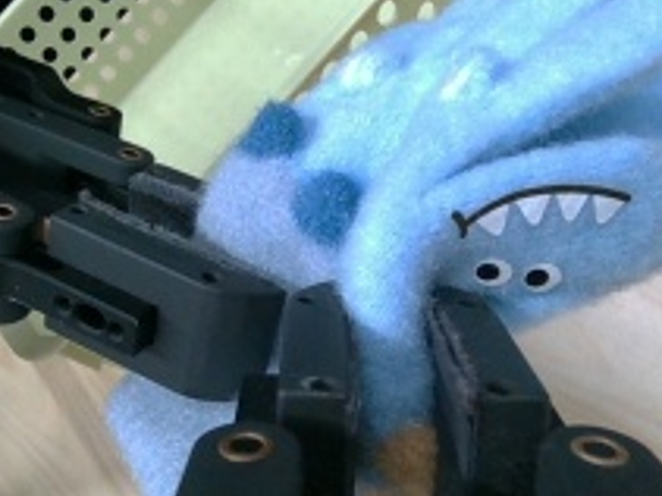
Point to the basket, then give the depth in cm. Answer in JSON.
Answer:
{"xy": [277, 17], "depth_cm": 39.2}

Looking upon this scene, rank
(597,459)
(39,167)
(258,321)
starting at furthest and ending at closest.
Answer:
(39,167) → (258,321) → (597,459)

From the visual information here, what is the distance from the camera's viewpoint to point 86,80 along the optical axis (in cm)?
39.7

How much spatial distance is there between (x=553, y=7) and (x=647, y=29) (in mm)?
15

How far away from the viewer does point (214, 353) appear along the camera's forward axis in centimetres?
11.2

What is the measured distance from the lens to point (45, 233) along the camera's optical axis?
0.116 meters

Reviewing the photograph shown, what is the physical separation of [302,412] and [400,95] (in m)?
0.051

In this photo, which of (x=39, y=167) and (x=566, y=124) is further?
(x=39, y=167)

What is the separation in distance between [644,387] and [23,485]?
0.902 ft

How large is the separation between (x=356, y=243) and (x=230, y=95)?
0.994 ft

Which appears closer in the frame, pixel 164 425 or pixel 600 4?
pixel 600 4

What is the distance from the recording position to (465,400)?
0.071 metres

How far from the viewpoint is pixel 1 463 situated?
32.9 centimetres

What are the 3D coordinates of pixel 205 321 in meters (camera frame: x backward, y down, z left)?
(-0.109, 0.012, 0.020)

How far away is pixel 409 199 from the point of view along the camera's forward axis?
8.9cm

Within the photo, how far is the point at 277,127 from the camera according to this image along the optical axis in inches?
4.00

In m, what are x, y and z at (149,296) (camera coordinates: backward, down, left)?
(-0.112, 0.008, 0.030)

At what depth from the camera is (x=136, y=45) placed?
1.335 ft
